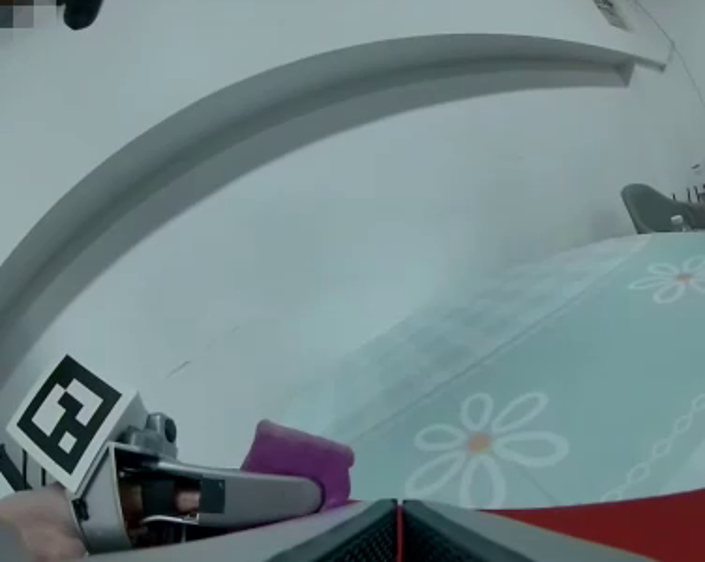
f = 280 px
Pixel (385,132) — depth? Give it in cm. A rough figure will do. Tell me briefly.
Pixel (385,132) is at a depth of 82 cm.

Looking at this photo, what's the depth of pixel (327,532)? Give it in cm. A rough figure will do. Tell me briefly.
The distance between the lens and pixel (327,532) is 7 cm.

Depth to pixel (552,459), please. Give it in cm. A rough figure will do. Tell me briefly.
Pixel (552,459) lies at roughly 15 cm from the camera.

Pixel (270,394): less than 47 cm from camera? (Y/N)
N

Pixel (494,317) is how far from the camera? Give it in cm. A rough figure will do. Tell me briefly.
Pixel (494,317) lies at roughly 46 cm from the camera.

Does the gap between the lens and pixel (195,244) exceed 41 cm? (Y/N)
Y

